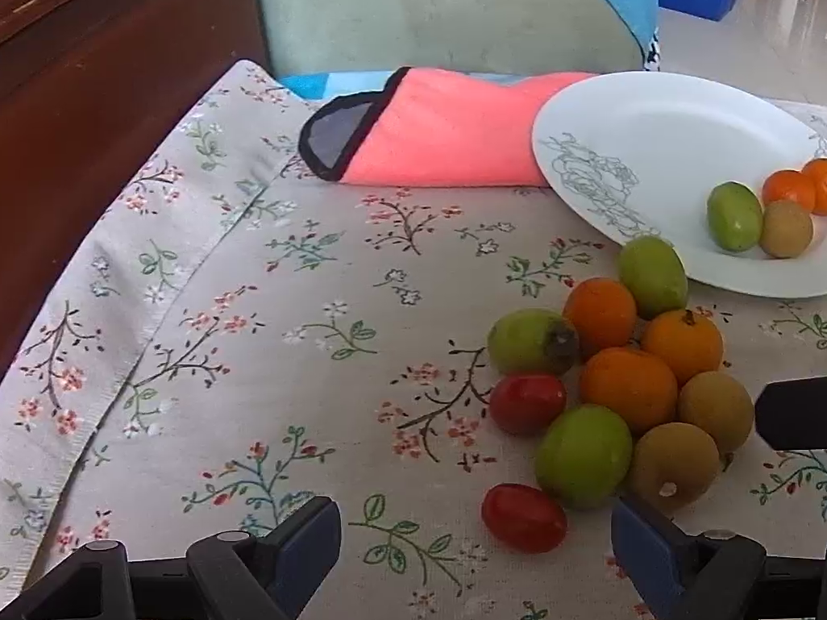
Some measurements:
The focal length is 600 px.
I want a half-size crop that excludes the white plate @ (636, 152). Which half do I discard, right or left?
right

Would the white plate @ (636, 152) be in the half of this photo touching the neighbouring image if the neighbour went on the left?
no

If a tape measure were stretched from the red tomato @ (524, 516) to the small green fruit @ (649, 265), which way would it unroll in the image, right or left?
right

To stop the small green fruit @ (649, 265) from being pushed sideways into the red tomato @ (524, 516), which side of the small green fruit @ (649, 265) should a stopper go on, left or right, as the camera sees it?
left

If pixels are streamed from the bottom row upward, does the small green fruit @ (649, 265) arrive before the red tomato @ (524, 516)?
no

